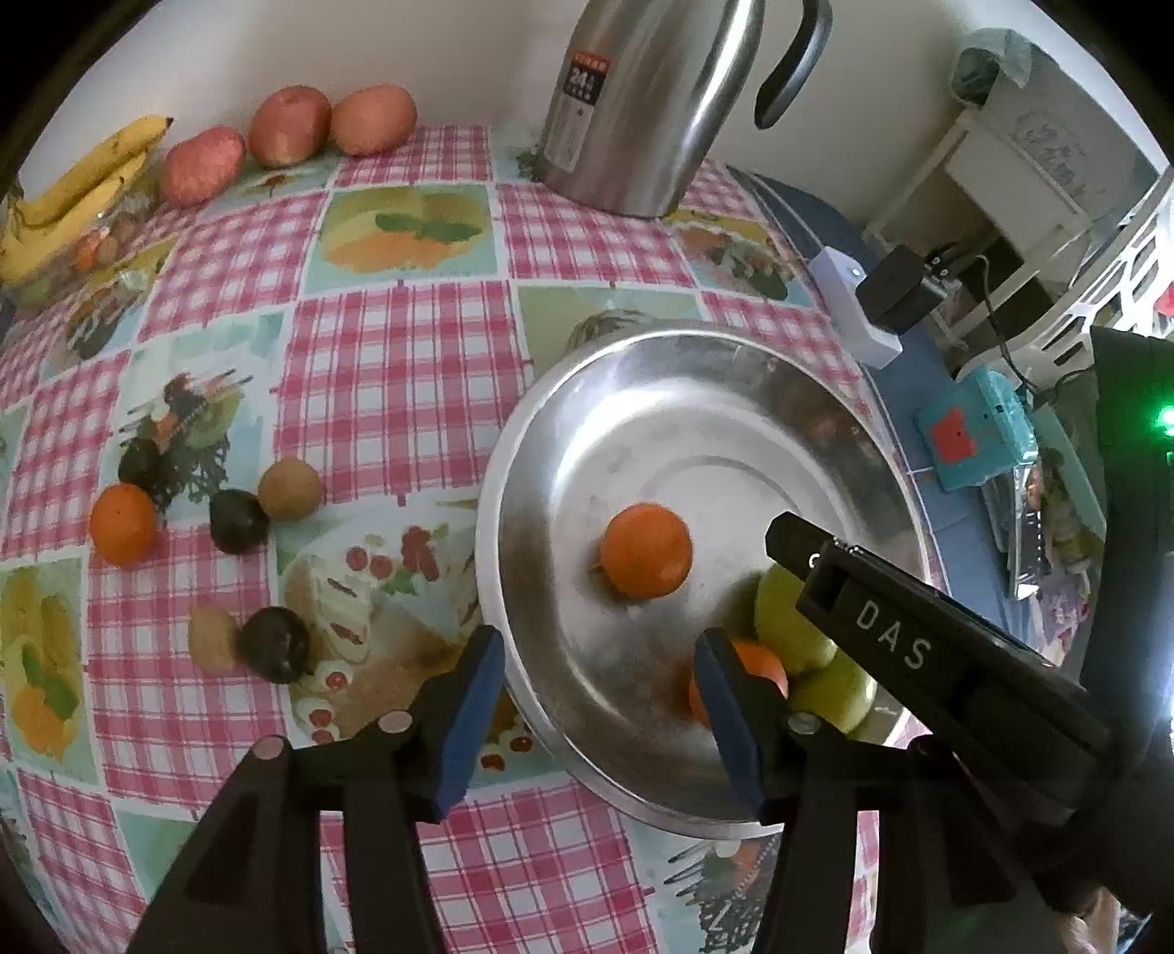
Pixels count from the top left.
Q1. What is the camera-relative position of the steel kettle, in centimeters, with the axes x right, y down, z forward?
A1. 2.6, -25.0, 22.1

